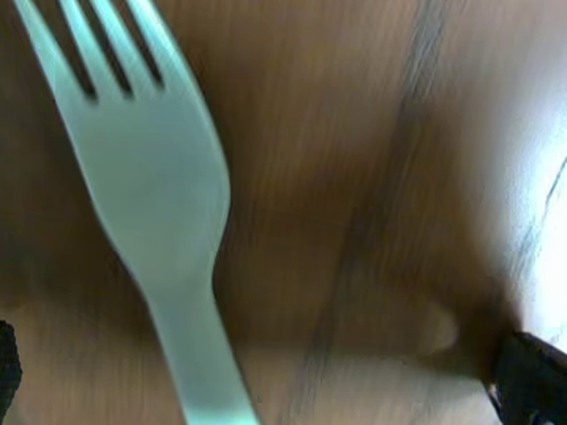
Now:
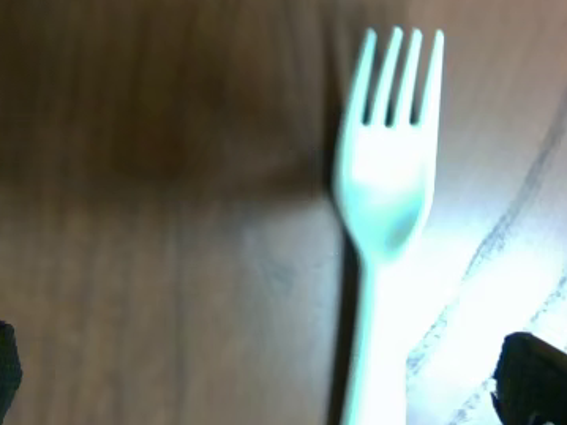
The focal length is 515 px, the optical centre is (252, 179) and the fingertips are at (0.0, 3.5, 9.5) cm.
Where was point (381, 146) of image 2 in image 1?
[124, 125]
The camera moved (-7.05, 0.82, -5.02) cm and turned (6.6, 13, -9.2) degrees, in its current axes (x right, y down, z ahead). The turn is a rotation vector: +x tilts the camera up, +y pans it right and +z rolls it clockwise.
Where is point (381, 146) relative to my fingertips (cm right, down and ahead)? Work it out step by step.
In image 1: (124, 125)
Lens distortion: small
Corrected for the turn = (124, 125) rotated by (-6.6, -13, 9.2) degrees = (-1, 151)
Parallax in x = -1 − 381 = -382 px
Pixels from centre = -1 − 252 = -253 px
Depth = (focal length × move right − pixels from centre × move ahead) ÷ parallax = (515 × (-7.05) − (-253) × (-5.02)) ÷ (-382) = (-3630.75 − 1270.06) ÷ (-382) = -4900.81 ÷ (-382) = 12.8 cm
Right of the camera = (x − centre x) × depth ÷ focal length = (381 − 252) × 12.8 ÷ 515 = 3.2 cm
Down from the camera = (y − centre y) × depth ÷ focal length = (146 − 179) × 12.8 ÷ 515 = -0.8 cm
Offset = (right, down, depth) − fingertips = (3.2, -0.8, 12.8) − (0.0, 3.5, 9.5) = (3.2, -4.3, 3.3) cm
Between the fingers? no
